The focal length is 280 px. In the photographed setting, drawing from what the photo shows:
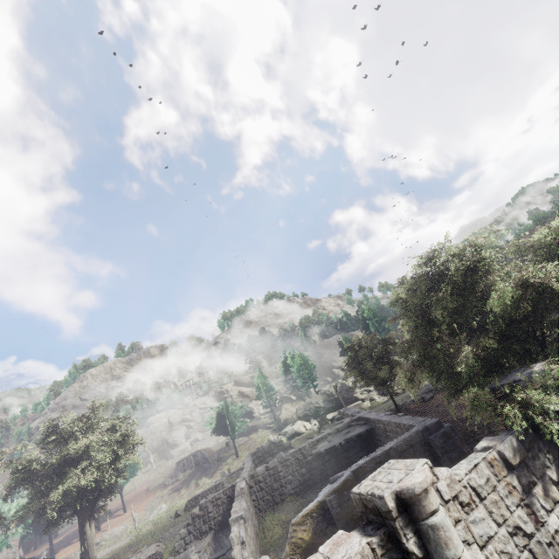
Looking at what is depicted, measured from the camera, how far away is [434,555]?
462cm

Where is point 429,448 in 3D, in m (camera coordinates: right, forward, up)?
(6.21, 11.59, -7.01)

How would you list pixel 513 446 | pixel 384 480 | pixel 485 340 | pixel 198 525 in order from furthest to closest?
pixel 198 525 → pixel 485 340 → pixel 513 446 → pixel 384 480

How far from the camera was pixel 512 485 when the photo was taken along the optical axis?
594cm

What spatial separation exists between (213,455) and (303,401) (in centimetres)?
1860

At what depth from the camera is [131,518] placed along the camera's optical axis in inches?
1646

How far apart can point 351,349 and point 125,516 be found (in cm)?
4567

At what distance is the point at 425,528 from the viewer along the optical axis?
475 cm

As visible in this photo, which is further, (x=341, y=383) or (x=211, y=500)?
(x=341, y=383)

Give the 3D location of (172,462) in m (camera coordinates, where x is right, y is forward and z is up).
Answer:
(-24.62, 64.31, -42.10)

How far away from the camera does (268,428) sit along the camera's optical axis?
5338cm

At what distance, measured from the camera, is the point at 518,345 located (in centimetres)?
888

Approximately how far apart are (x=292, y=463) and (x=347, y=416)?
6.94 m

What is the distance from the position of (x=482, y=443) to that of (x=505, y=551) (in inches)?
80.4

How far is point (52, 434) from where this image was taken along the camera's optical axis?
20.5m

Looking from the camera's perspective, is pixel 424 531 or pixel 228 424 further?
pixel 228 424

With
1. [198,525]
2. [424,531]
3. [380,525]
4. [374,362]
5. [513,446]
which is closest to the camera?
[424,531]

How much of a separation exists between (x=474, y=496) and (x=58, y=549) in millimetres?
62982

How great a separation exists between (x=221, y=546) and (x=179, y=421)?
70204 millimetres

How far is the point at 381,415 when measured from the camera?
17875mm

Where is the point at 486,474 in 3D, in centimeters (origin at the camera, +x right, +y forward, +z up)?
(440, 593, -414)

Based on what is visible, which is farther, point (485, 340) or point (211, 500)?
point (211, 500)

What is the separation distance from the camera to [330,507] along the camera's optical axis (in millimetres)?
10328
